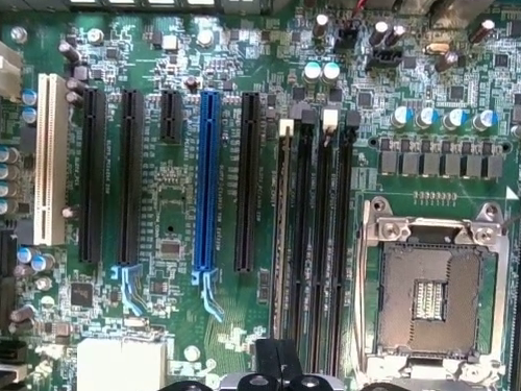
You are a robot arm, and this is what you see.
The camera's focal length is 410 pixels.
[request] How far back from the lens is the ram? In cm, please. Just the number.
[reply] 21.1
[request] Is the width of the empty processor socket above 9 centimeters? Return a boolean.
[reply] false
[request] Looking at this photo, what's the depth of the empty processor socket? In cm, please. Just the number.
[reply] 20.9
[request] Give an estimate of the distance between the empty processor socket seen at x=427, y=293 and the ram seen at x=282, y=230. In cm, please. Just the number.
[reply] 8.1
